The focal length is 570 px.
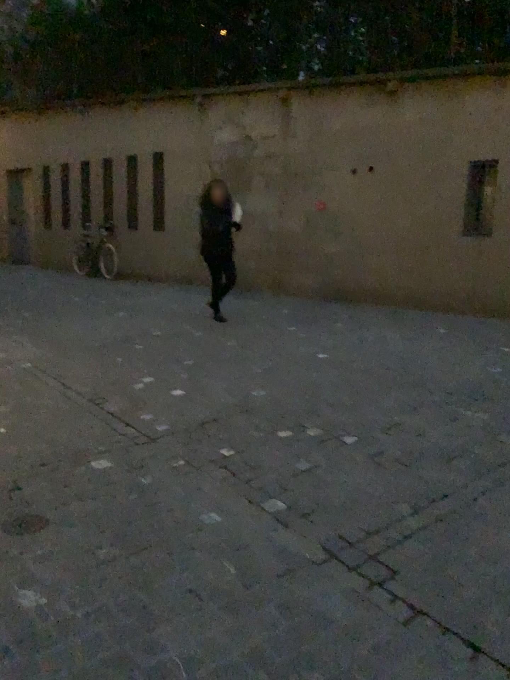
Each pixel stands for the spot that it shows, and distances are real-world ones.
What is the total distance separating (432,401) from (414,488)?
4.61ft

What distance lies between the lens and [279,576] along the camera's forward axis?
7.00 ft

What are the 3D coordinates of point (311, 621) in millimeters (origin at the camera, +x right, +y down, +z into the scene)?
(189, 962, 1887)

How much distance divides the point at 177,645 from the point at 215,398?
2.55 metres

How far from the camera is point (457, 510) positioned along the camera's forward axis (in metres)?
2.62

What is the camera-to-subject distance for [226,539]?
2398 millimetres

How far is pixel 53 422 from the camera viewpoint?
145 inches

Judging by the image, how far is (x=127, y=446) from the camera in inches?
131

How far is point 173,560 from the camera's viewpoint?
2.21 meters

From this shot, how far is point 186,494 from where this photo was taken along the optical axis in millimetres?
2781

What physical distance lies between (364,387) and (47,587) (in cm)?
293

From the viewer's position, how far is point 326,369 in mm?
4980

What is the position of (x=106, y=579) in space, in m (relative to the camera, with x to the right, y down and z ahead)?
(-0.54, 0.90, 2.07)

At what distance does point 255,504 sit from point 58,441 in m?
1.37

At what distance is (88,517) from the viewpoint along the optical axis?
253 cm

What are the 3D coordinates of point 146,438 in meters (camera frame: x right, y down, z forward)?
(-0.66, 0.65, 3.47)

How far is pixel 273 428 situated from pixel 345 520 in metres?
1.16

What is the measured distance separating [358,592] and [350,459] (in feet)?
3.68
